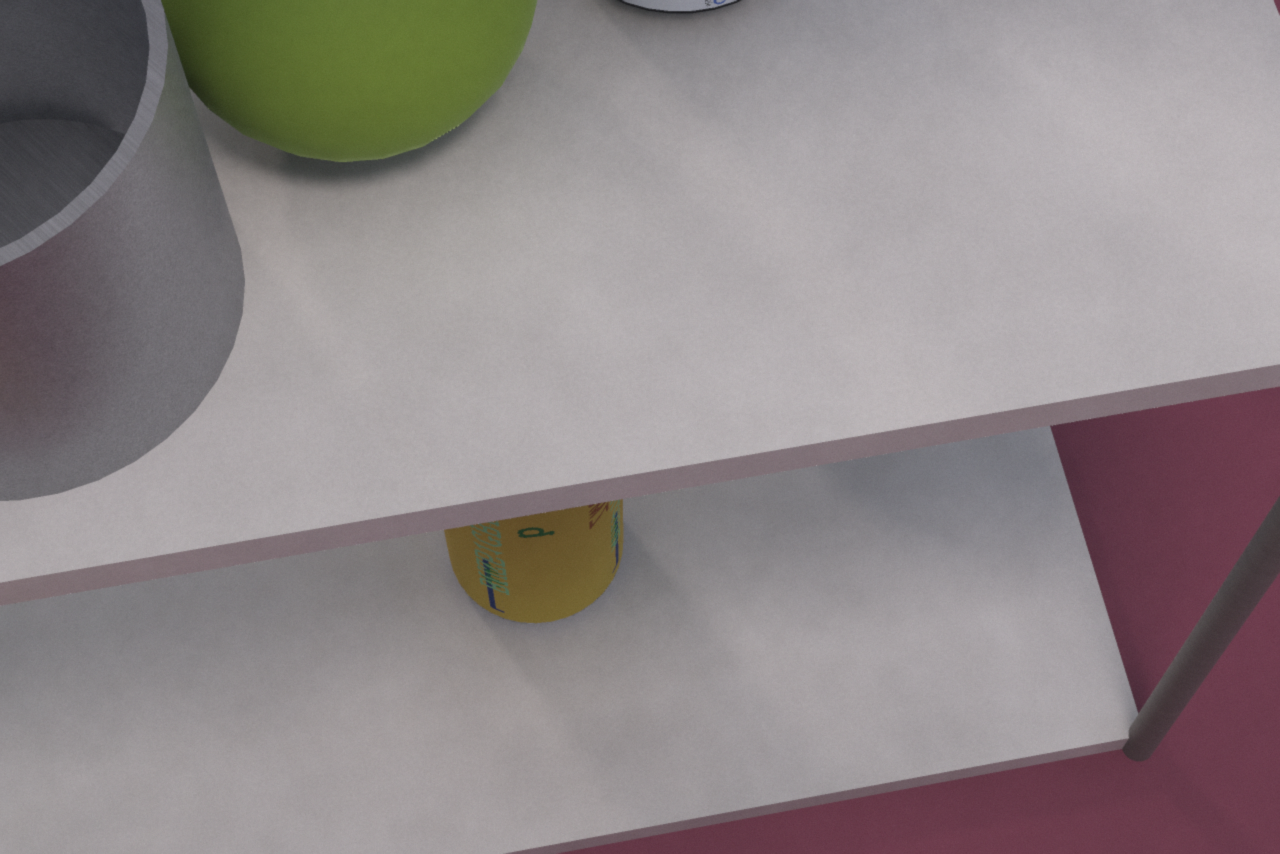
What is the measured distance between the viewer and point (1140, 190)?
424mm

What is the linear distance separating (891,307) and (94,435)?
0.499ft

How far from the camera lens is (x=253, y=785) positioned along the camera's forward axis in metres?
0.616

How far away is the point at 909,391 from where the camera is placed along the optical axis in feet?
1.325

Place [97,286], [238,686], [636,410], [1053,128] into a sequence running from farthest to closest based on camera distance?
[238,686] > [1053,128] > [636,410] > [97,286]

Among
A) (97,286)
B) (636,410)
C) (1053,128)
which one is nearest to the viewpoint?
(97,286)

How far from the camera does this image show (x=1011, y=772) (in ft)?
2.062

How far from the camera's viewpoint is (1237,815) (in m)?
0.623

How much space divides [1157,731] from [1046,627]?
0.162 ft

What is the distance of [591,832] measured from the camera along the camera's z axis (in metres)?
0.610

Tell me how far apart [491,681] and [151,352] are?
0.273 metres

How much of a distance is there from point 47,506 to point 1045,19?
22.4 cm

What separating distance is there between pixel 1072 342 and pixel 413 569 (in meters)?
0.288

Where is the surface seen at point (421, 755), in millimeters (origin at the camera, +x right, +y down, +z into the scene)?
(-64, 96, 620)

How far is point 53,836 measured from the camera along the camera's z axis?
1.999 feet

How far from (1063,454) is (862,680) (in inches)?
4.15

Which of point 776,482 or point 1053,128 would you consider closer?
point 1053,128

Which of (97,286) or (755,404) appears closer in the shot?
(97,286)

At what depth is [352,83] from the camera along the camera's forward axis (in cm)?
38.0

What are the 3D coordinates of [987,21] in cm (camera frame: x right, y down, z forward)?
(7.2, -8.4, 44.3)

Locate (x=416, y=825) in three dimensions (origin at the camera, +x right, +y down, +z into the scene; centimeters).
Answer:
(-6.4, 11.5, 61.1)

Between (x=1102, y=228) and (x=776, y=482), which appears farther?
(x=776, y=482)

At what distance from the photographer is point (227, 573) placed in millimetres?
646
